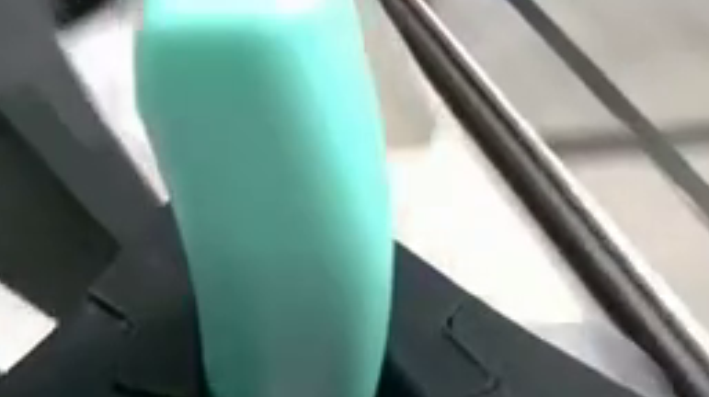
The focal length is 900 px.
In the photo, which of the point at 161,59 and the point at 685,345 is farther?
the point at 685,345

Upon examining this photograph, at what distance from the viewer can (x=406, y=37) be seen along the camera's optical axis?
2.007 ft

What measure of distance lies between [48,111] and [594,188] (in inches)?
71.03

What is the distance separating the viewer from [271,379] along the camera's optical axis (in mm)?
68

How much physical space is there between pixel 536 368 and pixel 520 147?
47.0cm

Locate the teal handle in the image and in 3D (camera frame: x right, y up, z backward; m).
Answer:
[266,312], at (-0.006, -0.008, -0.064)

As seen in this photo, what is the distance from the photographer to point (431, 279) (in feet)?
0.276

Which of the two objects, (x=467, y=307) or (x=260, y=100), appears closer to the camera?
(x=260, y=100)

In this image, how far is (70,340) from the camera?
6.7 cm

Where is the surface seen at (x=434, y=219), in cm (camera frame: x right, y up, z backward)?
(3.9, -0.9, -49.2)

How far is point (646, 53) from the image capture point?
2.268 metres

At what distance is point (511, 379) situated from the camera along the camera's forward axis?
6.8cm

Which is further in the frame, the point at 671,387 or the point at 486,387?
the point at 671,387

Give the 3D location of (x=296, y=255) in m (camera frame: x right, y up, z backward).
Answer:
(-0.004, -0.004, -0.062)

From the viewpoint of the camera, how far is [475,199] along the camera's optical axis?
511mm

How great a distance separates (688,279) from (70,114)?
171.7 centimetres

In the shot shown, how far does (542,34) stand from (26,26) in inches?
91.64

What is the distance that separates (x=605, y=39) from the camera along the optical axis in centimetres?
228.2
